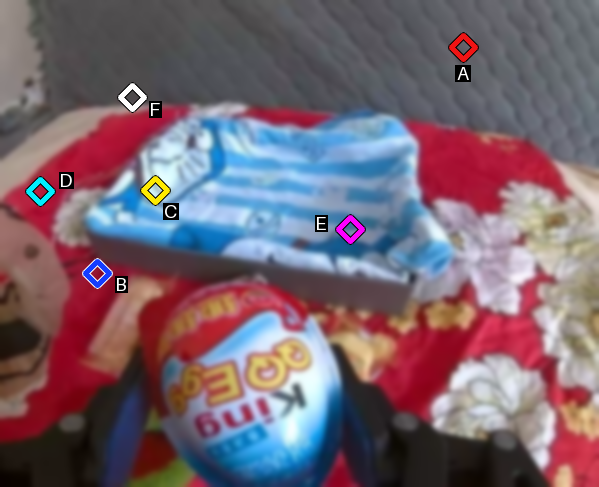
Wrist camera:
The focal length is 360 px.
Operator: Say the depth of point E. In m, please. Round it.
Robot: 0.34
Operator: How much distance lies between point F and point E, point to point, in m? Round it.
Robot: 0.60
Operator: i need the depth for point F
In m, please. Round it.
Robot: 0.67
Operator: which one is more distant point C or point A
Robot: point A
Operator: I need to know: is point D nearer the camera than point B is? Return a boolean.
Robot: false
